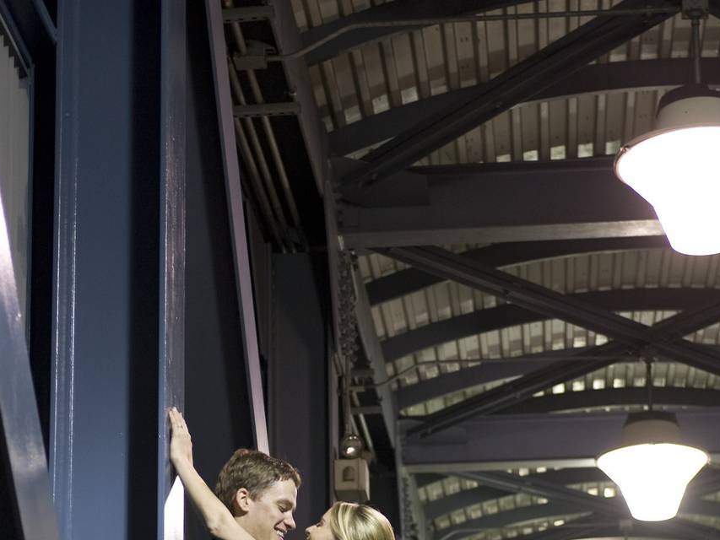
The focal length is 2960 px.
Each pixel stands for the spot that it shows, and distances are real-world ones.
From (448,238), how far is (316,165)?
233 cm

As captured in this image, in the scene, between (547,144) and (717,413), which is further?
(717,413)

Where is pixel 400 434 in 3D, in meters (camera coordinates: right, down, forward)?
(0.42, 1.71, 30.70)

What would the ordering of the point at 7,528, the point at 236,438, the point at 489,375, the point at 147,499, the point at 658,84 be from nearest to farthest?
the point at 7,528
the point at 147,499
the point at 236,438
the point at 658,84
the point at 489,375

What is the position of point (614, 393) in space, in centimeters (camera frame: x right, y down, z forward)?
(287, 140, 3337)

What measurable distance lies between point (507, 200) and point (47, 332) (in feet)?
41.4

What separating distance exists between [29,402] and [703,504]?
35.3 metres

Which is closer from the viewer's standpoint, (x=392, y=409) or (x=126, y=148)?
(x=126, y=148)

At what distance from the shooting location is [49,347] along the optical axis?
748cm

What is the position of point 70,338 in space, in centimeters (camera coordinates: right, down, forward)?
(-74, 18, 755)

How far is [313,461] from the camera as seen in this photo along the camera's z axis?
64.3 feet

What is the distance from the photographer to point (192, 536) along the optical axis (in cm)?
967

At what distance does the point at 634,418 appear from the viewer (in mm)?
24496

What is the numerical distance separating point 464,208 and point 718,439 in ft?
34.3

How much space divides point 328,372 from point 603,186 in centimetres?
224

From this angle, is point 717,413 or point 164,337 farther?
point 717,413

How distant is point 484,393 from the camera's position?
2872 centimetres

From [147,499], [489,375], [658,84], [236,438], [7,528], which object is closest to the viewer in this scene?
[7,528]

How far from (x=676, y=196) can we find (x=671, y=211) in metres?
0.07

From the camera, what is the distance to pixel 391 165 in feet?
61.9

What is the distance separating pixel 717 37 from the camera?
65.0 feet

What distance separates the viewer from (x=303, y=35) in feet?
57.1

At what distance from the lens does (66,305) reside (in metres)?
7.63
